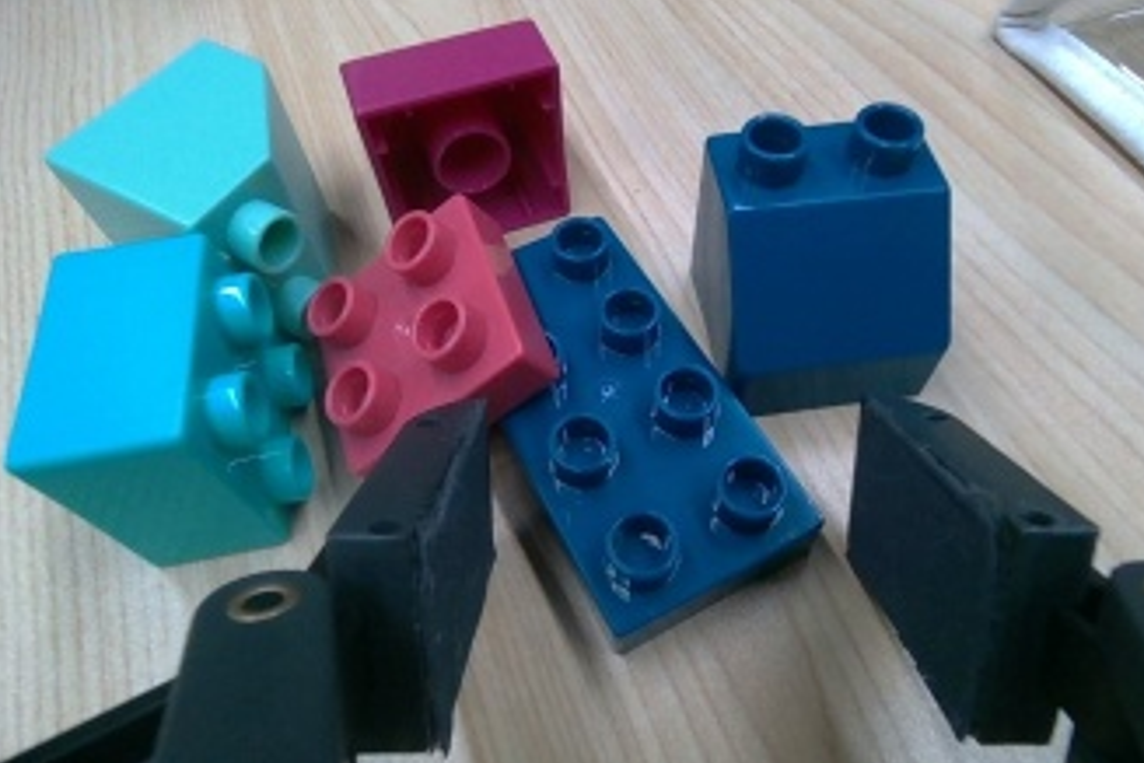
Putting the overturned magenta brick near (x=467, y=120) into the spot the taller dark blue brick near (x=823, y=257) currently occupies means moving it which way in the image, right or left?
Answer:
right
Sliding the red brick near (x=411, y=337) straight sideways in the image until it meets the flat dark blue brick near (x=641, y=428), which direction would it travel: right or left?
Answer:
right
After a vertical flip (top swapped with bottom), which half of the image would the taller dark blue brick near (x=823, y=257) be in, right or left?
Answer:
right
Which of the red brick near (x=411, y=337) or the flat dark blue brick near (x=641, y=428) does not have the other one to its right, from the camera's view?
Answer:
the flat dark blue brick
